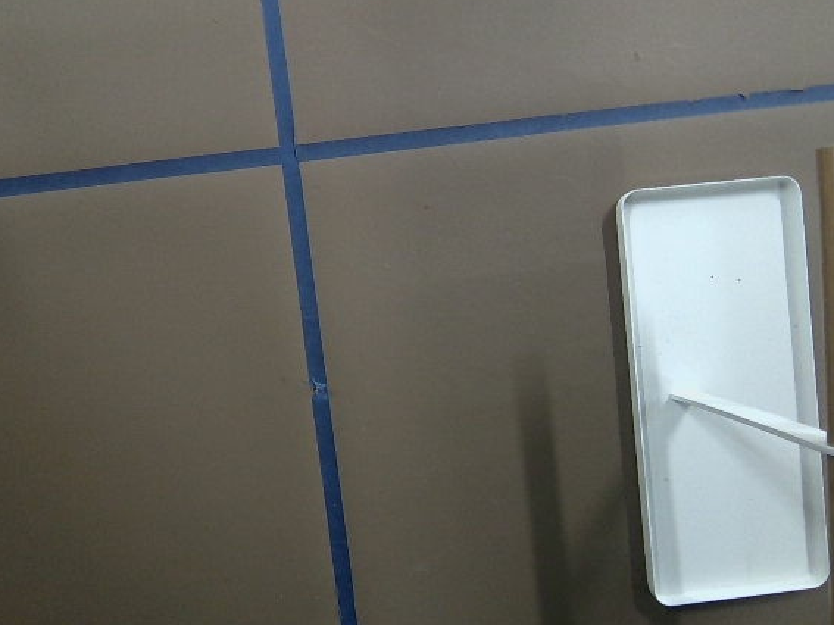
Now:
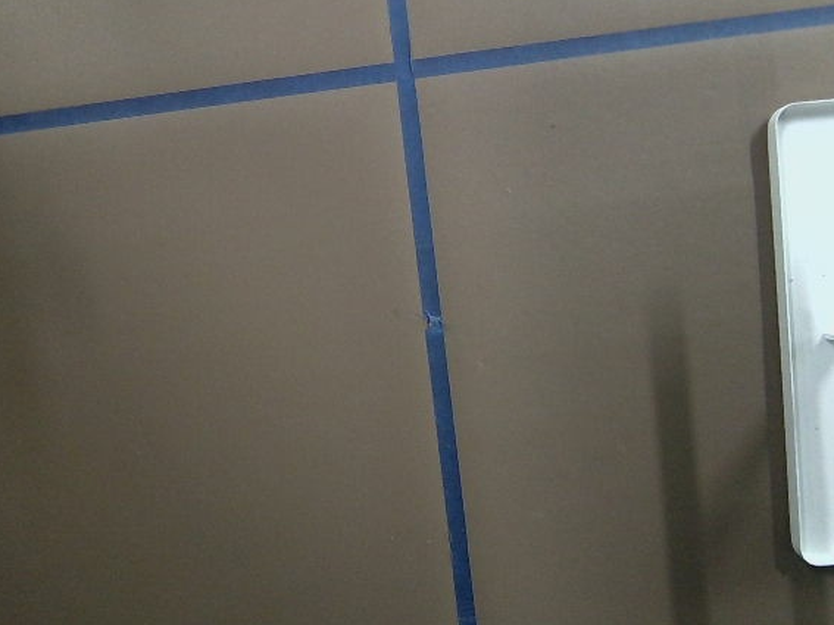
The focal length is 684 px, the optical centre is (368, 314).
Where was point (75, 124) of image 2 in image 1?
out of view
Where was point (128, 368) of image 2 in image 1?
[21, 437]
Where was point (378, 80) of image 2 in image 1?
[265, 162]
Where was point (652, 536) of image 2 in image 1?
[524, 583]
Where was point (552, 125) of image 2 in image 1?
[425, 206]
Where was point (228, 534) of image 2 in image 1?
[122, 598]
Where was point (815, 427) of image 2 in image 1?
[666, 478]
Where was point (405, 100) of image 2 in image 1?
[290, 182]
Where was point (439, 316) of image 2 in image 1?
[324, 384]
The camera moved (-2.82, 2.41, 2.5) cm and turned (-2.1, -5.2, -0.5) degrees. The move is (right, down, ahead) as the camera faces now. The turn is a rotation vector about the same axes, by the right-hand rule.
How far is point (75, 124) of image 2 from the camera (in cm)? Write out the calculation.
In image 1: out of view, so can't triangulate
Depth by eye ~ 37.3 cm
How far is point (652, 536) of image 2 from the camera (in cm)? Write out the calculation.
In image 1: (524, 583)
Lens distortion: small
With the camera's turn undone = (524, 583) rotated by (2.1, 5.2, 0.5) degrees = (586, 562)
Shift in x = 586 - 652 = -66 px
Pixels from centre = 586 - 368 = 218 px
Depth = (focal length * move right - pixels from centre * move ahead) / shift = (684 * (-2.82) - 218 * 2.5) / (-66) = (-1928.88 - 545) / (-66) = -2473.88 / (-66) = 37.5 cm
